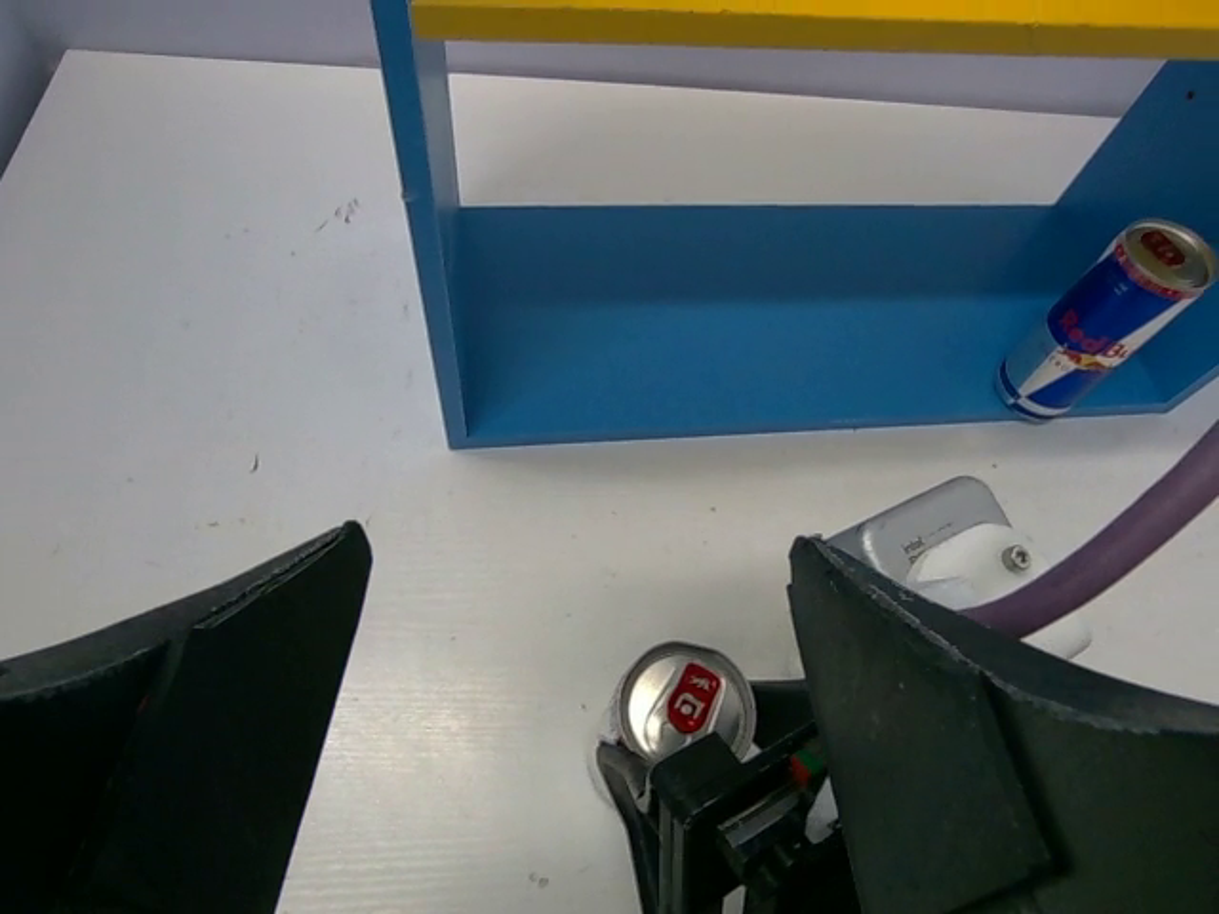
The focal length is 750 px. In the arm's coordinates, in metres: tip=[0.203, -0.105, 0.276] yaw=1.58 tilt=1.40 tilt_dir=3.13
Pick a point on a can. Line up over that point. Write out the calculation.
Can: at (1157, 267)
Where the gripper would land: (530, 755)
Gap right in the image ≈ 0.314 m
Gap up in the image ≈ 0.231 m
Image right, in the arm's axes = (cos(yaw), sin(yaw)) = (cos(1.58), sin(1.58)) = (-0.009, 1.000)
Image up, in the arm's axes = (-sin(yaw), cos(yaw)) = (-1.000, -0.009)
Move = gap right × image right + gap up × image up = 0.314 × (-0.009, 1.000) + 0.231 × (-1.000, -0.009) = (-0.234, 0.312) m
Goal = tip + move = (0.203, -0.105) + (-0.234, 0.312) = (-0.031, 0.207) m
Length of the move = √((-0.234)² + 0.312²) = 0.390 m
Lined up before the move (within 0.02 m)? 0.390 ≥ 0.02, so no
